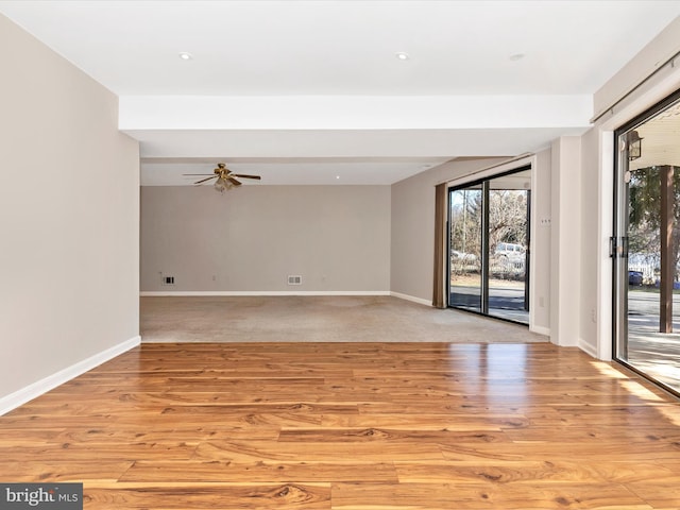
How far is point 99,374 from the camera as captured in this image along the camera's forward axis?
301 centimetres

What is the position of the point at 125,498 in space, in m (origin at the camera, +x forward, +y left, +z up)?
(1.51, 0.91, -1.03)

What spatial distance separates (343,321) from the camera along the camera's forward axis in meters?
5.27

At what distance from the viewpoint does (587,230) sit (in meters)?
3.71

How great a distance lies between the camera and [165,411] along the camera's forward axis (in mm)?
2303

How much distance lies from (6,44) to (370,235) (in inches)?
265

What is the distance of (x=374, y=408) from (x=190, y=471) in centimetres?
114

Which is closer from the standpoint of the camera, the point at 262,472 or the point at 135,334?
the point at 262,472

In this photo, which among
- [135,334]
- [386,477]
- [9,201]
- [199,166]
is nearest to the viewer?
[386,477]

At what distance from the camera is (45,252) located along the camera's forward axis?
2.66 m

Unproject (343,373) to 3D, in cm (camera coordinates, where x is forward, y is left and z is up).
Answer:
(302, -3, -100)

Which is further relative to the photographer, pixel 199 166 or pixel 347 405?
pixel 199 166

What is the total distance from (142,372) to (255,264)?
211 inches

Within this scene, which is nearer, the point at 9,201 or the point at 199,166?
the point at 9,201

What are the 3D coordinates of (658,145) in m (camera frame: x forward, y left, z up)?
(2.86, -2.56, 0.89)

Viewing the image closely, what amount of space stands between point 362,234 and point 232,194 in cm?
320

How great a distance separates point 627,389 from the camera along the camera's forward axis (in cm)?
269

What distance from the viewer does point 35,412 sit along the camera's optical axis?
228 centimetres

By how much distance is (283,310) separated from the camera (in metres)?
6.21

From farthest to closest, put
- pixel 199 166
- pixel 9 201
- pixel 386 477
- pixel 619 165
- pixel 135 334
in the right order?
pixel 199 166 > pixel 135 334 > pixel 619 165 > pixel 9 201 > pixel 386 477

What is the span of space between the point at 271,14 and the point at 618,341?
3.99 meters

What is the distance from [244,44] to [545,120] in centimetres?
291

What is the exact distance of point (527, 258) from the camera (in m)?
5.27
